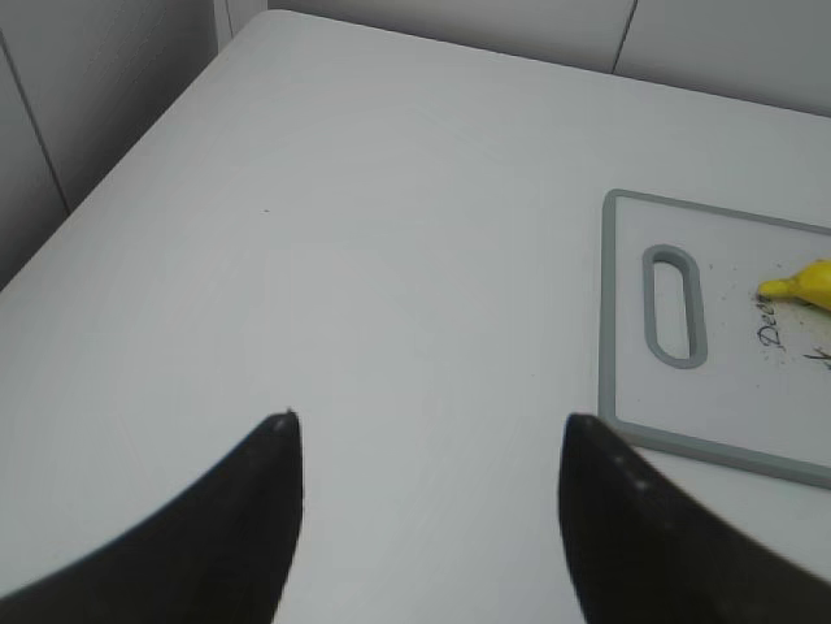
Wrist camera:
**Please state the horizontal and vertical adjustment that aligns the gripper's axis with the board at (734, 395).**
Right by 0.194 m, then down by 0.128 m.

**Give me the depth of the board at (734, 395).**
0.402 m.

